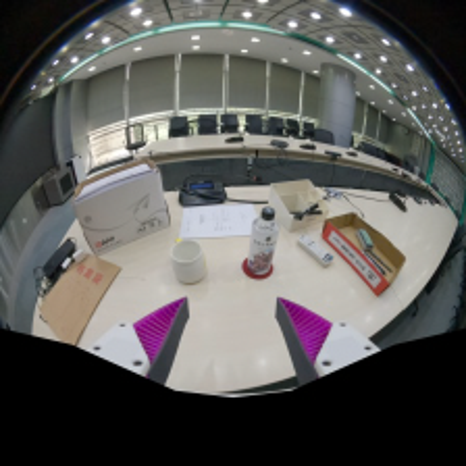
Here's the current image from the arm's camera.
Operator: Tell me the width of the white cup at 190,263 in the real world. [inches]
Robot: About 3.0 inches.
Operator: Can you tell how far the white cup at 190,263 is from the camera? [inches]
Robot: About 16.3 inches.
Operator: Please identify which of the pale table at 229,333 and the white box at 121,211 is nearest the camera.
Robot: The pale table.
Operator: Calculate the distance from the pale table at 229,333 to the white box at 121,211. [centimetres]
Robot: About 46.9 centimetres.
